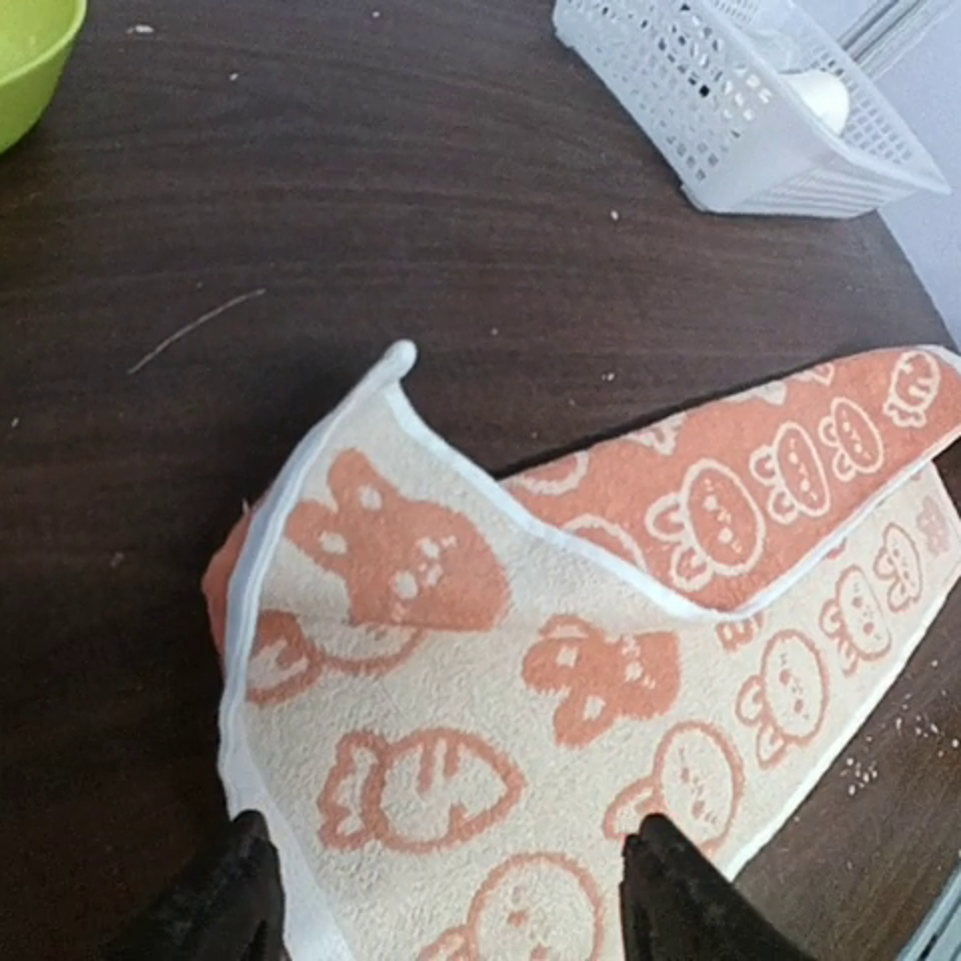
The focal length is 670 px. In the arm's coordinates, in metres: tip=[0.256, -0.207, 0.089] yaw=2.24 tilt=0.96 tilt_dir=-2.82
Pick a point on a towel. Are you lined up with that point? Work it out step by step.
Towel: at (483, 671)
Going straight down, the gripper lands at: (317, 827)
Offset right in the picture ≈ 0.049 m
Offset up in the picture ≈ 0.047 m
Picture right, in the arm's axes = (cos(yaw), sin(yaw)) = (cos(2.24), sin(2.24)) = (-0.620, 0.784)
Picture up, in the arm's axes = (-sin(yaw), cos(yaw)) = (-0.784, -0.620)
Move = offset right · picture right + offset up · picture up = 0.049 · (-0.620, 0.784) + 0.047 · (-0.784, -0.620) = (-0.067, 0.009) m
Goal = tip + move = (0.256, -0.207) + (-0.067, 0.009) = (0.189, -0.198) m
Length of the move = √((-0.067)² + 0.009²) = 0.068 m
Lined up (within 0.02 m)? 0.068 ≥ 0.02, so no
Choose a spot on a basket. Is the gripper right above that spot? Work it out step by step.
Basket: at (751, 151)
Going straight down, the gripper lands at: (317, 827)
Offset right in the picture ≈ 0.190 m
Offset up in the picture ≈ 0.319 m
Picture right, in the arm's axes = (cos(yaw), sin(yaw)) = (cos(2.24), sin(2.24)) = (-0.620, 0.784)
Picture up, in the arm's axes = (-sin(yaw), cos(yaw)) = (-0.784, -0.620)
Move = offset right · picture right + offset up · picture up = 0.190 · (-0.620, 0.784) + 0.319 · (-0.784, -0.620) = (-0.368, -0.049) m
Goal = tip + move = (0.256, -0.207) + (-0.368, -0.049) = (-0.112, -0.256) m
Length of the move = √((-0.368)² + (-0.049)²) = 0.371 m
Lined up (within 0.02 m)? 0.371 ≥ 0.02, so no
